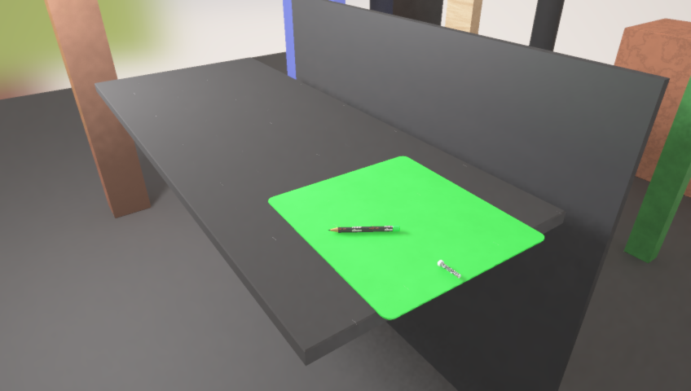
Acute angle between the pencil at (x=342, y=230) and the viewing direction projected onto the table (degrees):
88°
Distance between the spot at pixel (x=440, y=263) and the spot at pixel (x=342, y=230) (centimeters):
16 centimetres
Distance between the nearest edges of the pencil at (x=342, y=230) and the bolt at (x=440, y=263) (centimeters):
10 centimetres
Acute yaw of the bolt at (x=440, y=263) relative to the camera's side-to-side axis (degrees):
53°
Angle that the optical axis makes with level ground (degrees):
31°
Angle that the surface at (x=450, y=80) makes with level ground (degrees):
90°
